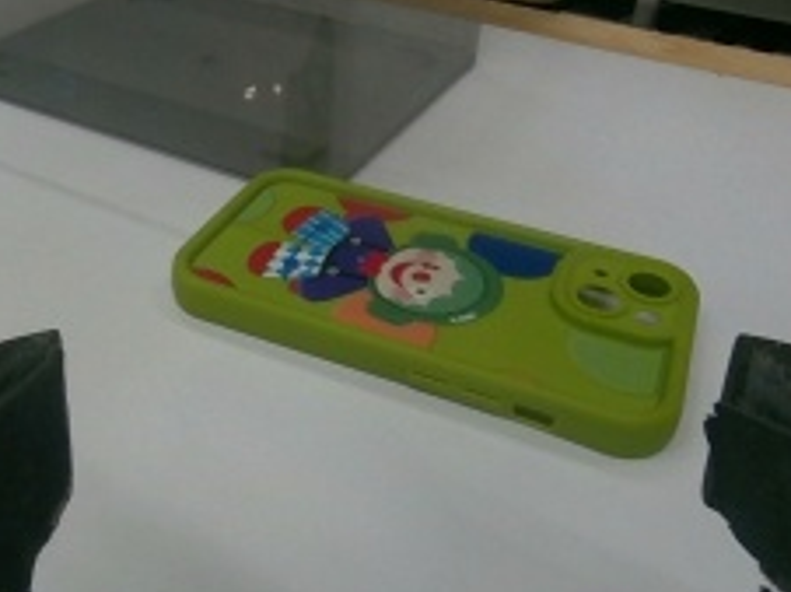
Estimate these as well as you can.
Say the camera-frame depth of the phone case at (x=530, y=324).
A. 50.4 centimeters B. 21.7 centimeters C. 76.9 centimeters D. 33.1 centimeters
B. 21.7 centimeters
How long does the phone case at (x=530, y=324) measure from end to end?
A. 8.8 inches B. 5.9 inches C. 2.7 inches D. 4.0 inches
B. 5.9 inches
